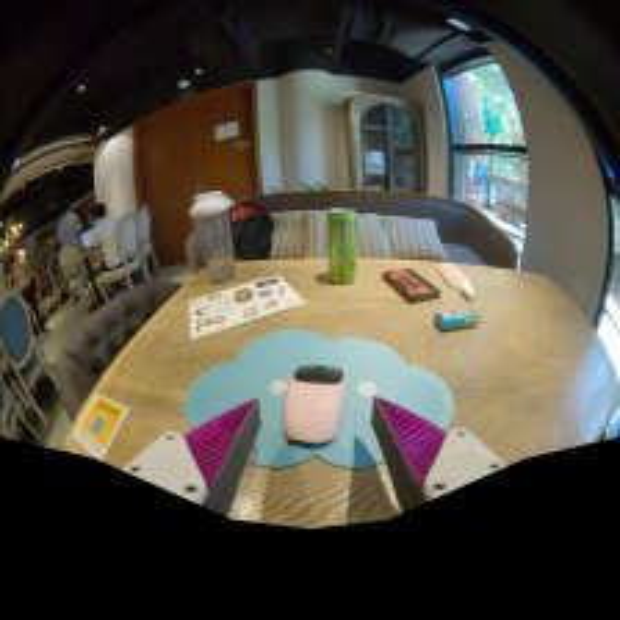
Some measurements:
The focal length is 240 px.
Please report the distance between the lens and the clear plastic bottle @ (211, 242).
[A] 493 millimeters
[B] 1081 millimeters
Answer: A
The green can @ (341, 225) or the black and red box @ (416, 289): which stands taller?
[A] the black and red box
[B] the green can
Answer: B
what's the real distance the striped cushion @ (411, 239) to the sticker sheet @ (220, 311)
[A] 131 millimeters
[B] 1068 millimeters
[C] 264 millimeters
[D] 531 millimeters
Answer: B
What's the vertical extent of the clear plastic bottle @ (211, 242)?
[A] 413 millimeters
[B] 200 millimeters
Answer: B
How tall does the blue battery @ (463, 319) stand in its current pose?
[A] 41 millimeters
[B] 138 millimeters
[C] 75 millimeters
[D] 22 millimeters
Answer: D
